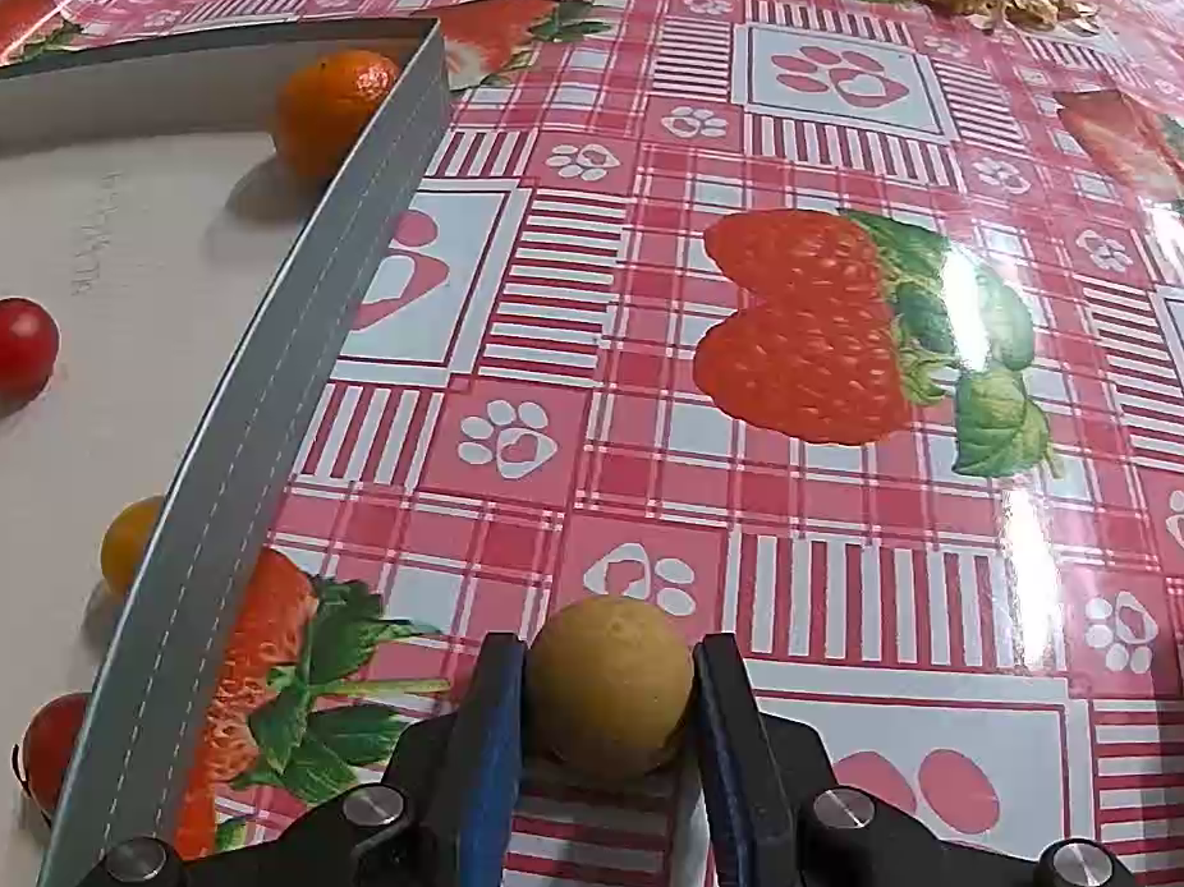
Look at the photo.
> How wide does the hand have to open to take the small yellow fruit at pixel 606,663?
24 millimetres
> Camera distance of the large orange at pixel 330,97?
174 millimetres
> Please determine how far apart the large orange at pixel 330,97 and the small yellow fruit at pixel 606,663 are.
153 millimetres
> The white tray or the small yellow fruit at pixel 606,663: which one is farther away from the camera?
the white tray
